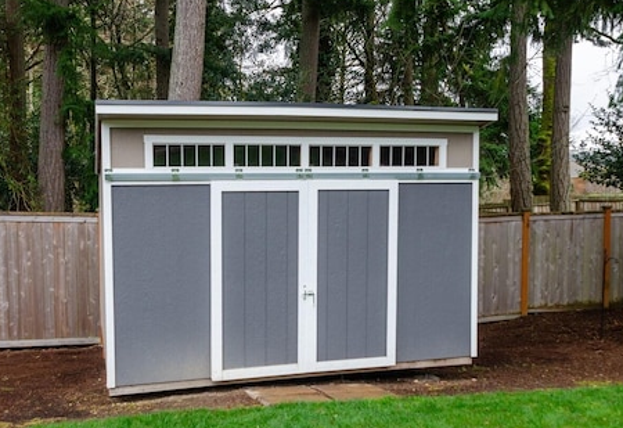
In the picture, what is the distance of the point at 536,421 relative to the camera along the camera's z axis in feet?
13.0

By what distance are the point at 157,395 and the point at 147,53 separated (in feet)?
22.7

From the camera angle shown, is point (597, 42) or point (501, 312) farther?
point (501, 312)

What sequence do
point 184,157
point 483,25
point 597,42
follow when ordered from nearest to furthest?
1. point 184,157
2. point 597,42
3. point 483,25

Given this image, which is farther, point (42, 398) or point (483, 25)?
point (483, 25)

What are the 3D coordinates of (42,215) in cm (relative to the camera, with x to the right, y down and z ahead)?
(-291, 1, 655)

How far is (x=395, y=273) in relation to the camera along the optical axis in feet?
17.0

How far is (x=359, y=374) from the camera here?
5.51 meters

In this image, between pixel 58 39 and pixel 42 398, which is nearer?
pixel 42 398

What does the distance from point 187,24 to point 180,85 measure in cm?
71

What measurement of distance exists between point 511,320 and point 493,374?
250cm

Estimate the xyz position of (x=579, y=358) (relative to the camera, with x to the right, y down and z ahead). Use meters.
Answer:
(2.54, 1.36, 5.91)

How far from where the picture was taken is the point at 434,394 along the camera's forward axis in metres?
4.88

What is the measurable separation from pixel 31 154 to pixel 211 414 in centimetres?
776

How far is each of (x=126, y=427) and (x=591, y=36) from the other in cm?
522

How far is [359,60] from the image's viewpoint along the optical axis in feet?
42.4

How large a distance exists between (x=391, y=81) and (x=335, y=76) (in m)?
1.20

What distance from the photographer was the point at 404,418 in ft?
13.2

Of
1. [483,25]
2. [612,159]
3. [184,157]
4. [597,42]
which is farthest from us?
[612,159]

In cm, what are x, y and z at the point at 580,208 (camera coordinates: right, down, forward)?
(587, -13, 1349)

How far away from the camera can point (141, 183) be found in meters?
4.57

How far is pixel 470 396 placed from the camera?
4587 mm

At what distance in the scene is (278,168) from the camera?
487cm
